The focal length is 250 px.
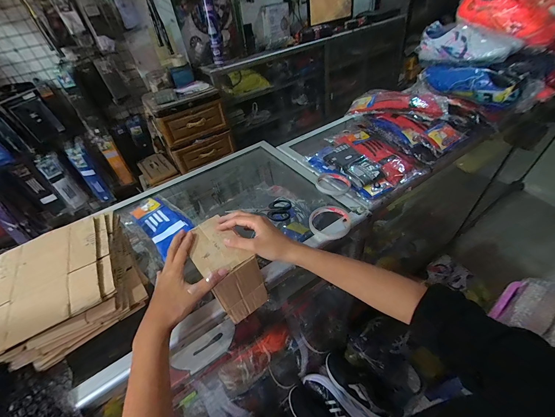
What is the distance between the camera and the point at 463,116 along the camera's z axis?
0.680 m

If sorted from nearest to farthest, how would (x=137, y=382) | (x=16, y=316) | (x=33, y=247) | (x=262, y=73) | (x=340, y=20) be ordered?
1. (x=137, y=382)
2. (x=16, y=316)
3. (x=33, y=247)
4. (x=262, y=73)
5. (x=340, y=20)

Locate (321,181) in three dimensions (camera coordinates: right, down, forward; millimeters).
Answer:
(115, -71, 653)

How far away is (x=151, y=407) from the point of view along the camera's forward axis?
0.924ft

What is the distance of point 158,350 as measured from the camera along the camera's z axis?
31.1 cm

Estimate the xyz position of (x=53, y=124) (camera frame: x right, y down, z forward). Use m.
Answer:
(-1.313, -0.492, 1.467)

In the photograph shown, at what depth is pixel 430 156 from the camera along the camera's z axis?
2.066 feet

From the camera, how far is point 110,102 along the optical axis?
1586mm

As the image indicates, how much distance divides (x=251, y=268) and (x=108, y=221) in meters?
0.314

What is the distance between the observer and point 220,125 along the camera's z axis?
1.685 meters

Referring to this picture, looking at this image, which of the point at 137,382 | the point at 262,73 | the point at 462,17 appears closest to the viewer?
the point at 137,382

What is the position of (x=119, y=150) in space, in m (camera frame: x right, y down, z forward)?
(-1.081, -0.395, 1.710)

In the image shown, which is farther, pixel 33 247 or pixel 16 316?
pixel 33 247

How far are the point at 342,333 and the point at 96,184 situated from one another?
1.713m

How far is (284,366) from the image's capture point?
989 millimetres

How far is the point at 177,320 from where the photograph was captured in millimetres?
337

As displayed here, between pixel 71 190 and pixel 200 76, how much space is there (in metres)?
1.129

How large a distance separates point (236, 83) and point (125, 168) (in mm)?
1002

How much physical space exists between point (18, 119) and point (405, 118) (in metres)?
1.885

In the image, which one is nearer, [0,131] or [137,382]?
[137,382]

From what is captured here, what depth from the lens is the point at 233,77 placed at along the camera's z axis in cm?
180.8

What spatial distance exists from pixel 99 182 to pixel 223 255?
168.8 cm

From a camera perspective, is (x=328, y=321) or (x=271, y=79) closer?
(x=328, y=321)
